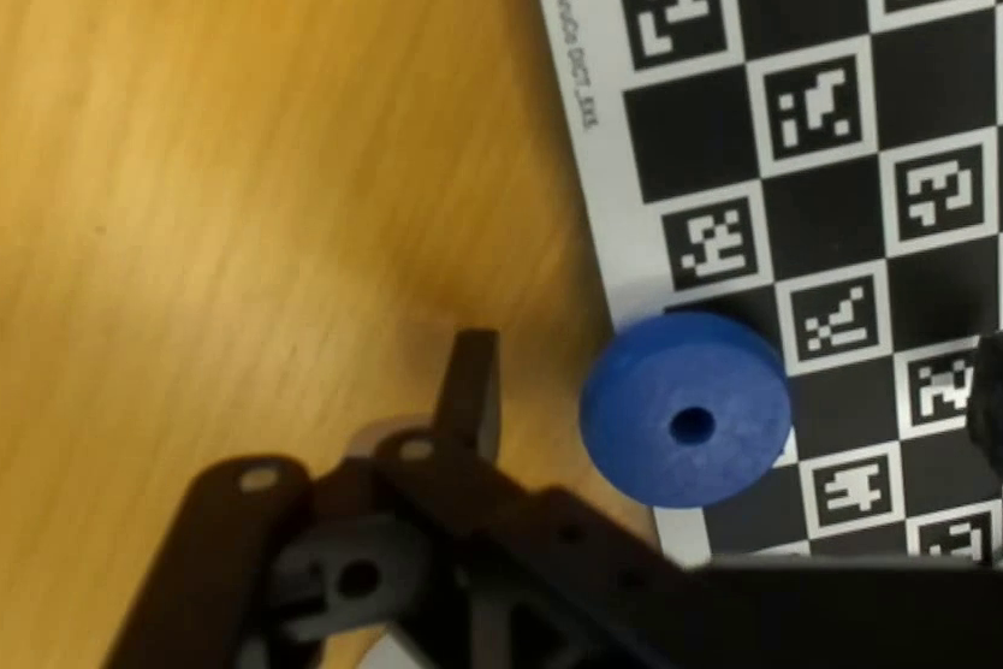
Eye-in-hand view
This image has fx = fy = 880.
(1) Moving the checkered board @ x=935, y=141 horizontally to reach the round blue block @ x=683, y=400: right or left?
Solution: left
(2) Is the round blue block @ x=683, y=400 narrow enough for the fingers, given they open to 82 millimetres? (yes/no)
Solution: Yes.
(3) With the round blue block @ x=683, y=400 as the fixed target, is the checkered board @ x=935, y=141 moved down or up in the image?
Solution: down
